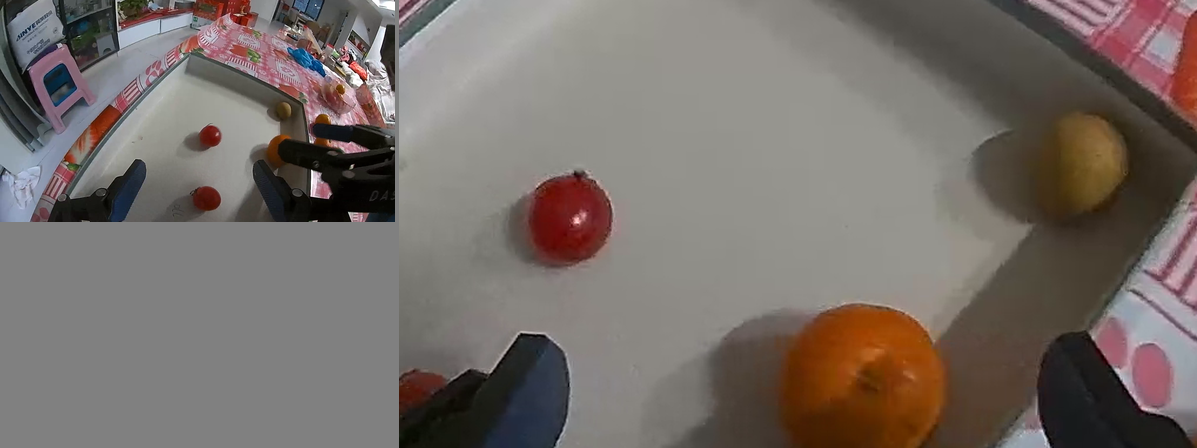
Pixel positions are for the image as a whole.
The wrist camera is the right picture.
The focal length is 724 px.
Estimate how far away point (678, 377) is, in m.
0.18
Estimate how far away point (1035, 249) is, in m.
0.18
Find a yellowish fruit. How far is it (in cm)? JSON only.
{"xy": [1078, 165], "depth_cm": 17.0}
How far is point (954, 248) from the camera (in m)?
0.18
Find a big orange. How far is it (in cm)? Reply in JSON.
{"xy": [861, 388], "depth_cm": 14.1}
